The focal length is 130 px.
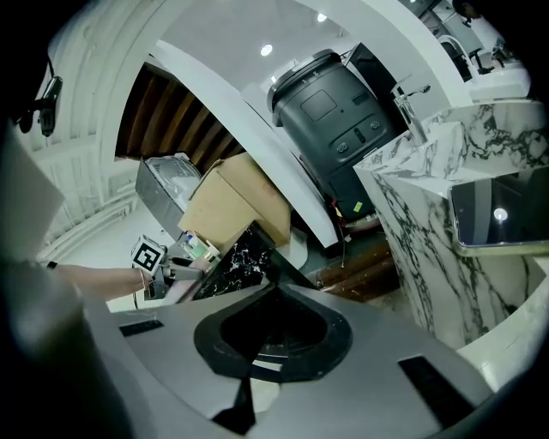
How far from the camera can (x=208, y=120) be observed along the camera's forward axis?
4.653 feet

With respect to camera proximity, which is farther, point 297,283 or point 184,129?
point 184,129

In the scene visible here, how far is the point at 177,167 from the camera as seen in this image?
1.12 meters

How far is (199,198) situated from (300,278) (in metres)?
0.61

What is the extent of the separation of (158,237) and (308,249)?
9.617 ft

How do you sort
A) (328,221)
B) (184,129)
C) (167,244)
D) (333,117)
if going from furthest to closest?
(167,244) → (184,129) → (328,221) → (333,117)

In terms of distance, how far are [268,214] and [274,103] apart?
62.1 cm

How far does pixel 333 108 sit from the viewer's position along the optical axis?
1.637ft

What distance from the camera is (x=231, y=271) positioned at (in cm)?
33.6

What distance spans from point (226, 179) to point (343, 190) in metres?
0.61

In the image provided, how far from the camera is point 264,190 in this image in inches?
24.78

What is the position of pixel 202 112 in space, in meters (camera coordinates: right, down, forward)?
(-0.990, -1.452, 1.292)

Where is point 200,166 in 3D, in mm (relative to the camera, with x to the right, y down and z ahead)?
(-1445, -1025, 2136)

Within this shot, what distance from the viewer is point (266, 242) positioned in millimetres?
535

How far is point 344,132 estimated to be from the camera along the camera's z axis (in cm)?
53.7

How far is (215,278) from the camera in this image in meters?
0.29

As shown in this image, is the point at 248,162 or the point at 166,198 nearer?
the point at 248,162
